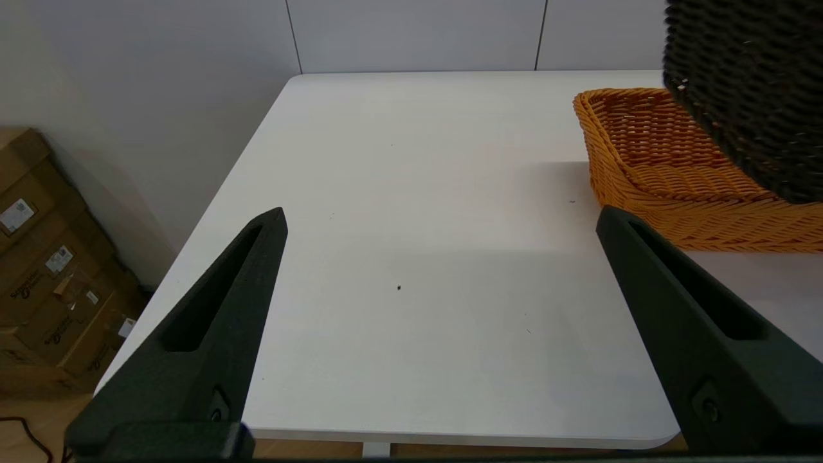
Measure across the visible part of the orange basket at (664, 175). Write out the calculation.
True span ≈ 23.2 cm
Opposite edges: (574, 104), (779, 252)
Span in the image = √((779 − 574)² + (252 − 104)²) = 253 px
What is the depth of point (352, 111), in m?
0.599
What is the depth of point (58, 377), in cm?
90.1
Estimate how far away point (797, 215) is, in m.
0.321
